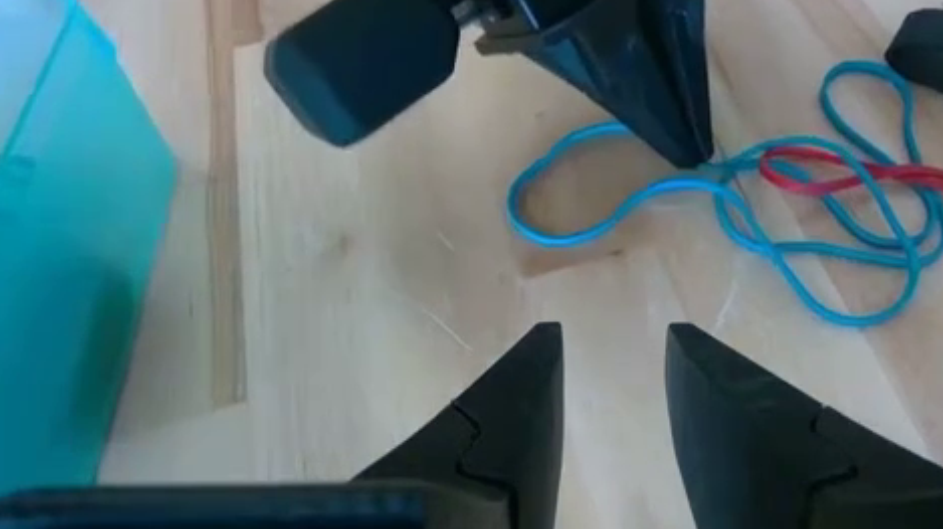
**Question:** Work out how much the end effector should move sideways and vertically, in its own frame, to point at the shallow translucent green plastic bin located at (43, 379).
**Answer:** left: 5.6in; down: 1.4in

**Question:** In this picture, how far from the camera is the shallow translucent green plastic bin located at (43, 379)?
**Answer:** 6.5in

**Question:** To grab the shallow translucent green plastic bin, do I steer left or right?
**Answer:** left

